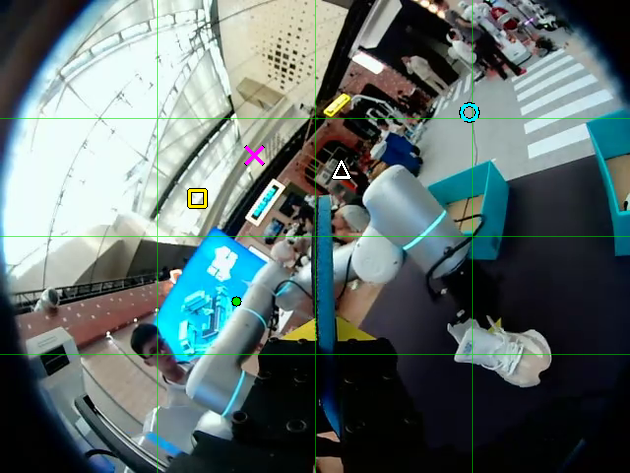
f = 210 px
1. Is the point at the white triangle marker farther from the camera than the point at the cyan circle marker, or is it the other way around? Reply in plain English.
From the camera's viewpoint, the farther of the point at the white triangle marker and the point at the cyan circle marker is the point at the white triangle marker.
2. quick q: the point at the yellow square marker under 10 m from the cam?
Yes
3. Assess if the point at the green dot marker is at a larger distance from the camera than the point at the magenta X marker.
No
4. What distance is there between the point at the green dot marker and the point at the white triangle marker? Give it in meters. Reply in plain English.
distance from the point at the green dot marker to the point at the white triangle marker is roughly 4.97 m
